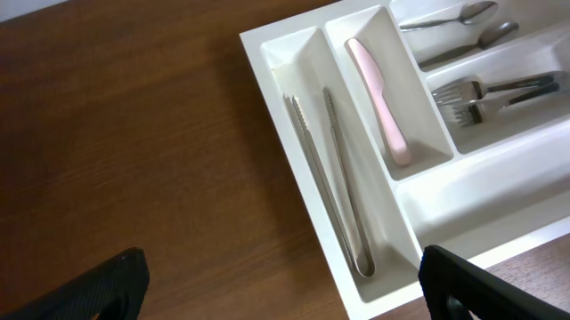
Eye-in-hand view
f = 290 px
Of the pink knife at pixel <369, 70> and the spoon at pixel <472, 17>, the one the claw is nearest to is the pink knife.
The fork at pixel <468, 89> is positioned to the gripper's right.
Relative to the end effector, the thin metal utensil at pixel <351, 244> falls on the right.
The along-axis distance from the fingertips to the thin metal utensil at pixel <351, 244> works out to 0.192 meters.
